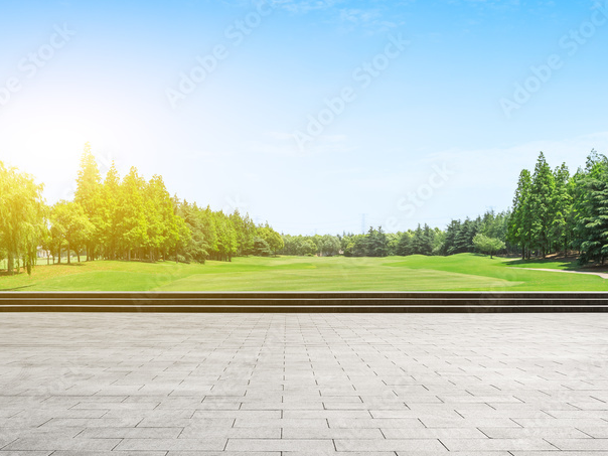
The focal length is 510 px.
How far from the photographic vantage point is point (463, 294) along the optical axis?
55.1 feet

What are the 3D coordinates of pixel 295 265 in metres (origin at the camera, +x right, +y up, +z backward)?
(-1.17, -4.82, -63.82)

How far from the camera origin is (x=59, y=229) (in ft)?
149

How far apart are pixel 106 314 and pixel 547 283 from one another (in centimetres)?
2314

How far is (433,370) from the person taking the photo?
7.70 meters

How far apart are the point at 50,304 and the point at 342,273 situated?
28.6m

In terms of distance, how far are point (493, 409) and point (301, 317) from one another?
31.6ft

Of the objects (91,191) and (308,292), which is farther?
(91,191)

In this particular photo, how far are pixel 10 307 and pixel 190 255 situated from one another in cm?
5267

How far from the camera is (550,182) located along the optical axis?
64.0 m

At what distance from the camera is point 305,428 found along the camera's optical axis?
4.95 metres

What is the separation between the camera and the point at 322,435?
15.6 feet

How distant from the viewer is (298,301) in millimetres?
16908

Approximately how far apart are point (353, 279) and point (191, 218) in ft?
137

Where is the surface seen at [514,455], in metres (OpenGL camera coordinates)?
(1.78, -1.93, -4.28)

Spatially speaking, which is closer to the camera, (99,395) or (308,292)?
(99,395)

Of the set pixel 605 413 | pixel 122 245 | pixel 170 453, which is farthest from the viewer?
pixel 122 245

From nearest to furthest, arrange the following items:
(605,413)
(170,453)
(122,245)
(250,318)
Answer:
1. (170,453)
2. (605,413)
3. (250,318)
4. (122,245)

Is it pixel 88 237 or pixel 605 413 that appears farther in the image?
pixel 88 237

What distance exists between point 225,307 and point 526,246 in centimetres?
6135

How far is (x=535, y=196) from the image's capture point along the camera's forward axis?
64.0m

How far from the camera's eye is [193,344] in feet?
32.9

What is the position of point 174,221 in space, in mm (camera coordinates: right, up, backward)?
(-15815, 629, -61072)
